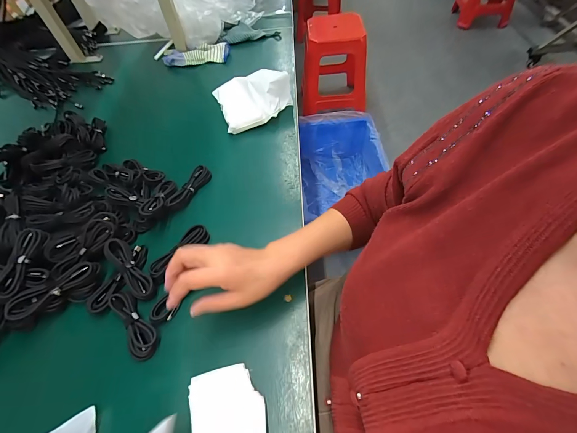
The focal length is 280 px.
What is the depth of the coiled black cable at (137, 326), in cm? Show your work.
Edge pixels: (120, 291), (150, 358)
Actual size: about 10.5 cm
Size in the image = sqrt((150 - 120)^2 + (358 - 291)^2) = 73 px
Depth = focal length * actual size / size in the image = 280 * 10.5 / 73 = 40.3 cm
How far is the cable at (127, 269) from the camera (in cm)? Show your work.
Edge pixels: (108, 240), (151, 298)
Actual size: about 11.3 cm
Size in the image = sqrt((151 - 108)^2 + (298 - 240)^2) = 72 px
Depth = focal length * actual size / size in the image = 280 * 11.3 / 72 = 43.9 cm
